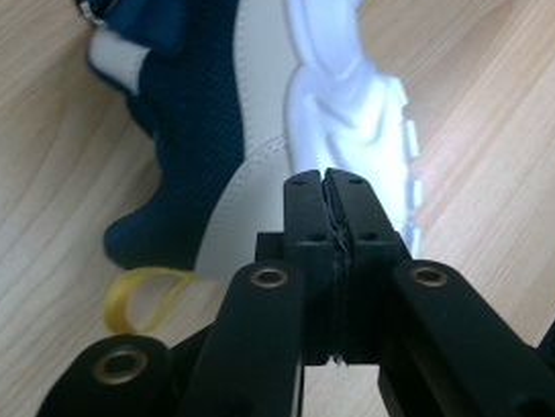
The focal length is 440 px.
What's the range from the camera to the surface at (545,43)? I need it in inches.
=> 9.4 in
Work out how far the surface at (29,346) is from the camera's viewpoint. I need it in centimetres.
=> 18.4 cm
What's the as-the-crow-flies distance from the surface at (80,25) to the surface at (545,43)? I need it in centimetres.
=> 23.7 cm
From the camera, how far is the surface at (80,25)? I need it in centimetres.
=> 20.1 cm
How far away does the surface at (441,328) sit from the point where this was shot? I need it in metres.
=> 0.063 m
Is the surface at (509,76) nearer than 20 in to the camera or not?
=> Yes
